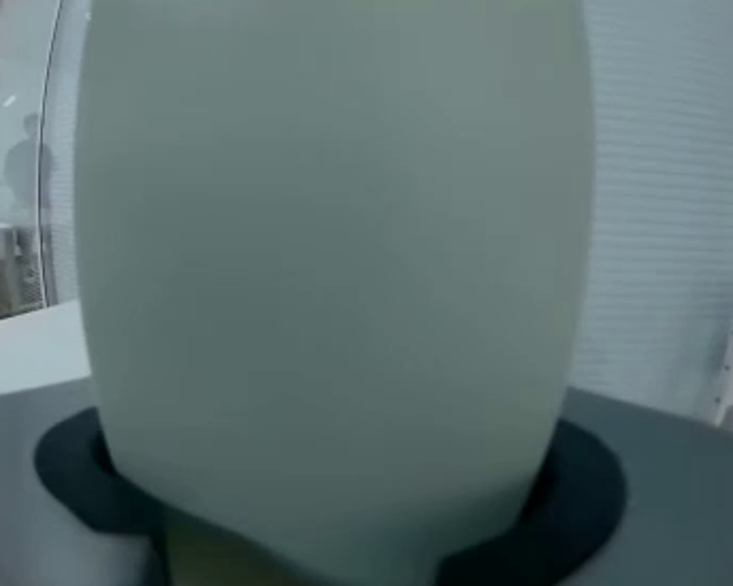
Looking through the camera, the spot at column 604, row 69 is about 41.5 cm away.
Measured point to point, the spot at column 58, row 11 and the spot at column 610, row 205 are 181.8 cm apart.
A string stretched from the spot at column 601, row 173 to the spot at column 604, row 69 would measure 18.5 cm.
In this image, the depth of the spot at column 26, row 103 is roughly 71.9 cm.
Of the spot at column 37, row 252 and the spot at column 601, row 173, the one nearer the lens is the spot at column 601, row 173.
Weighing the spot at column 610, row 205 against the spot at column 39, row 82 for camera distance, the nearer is the spot at column 610, row 205.
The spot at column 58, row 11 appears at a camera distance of 56.3 cm.
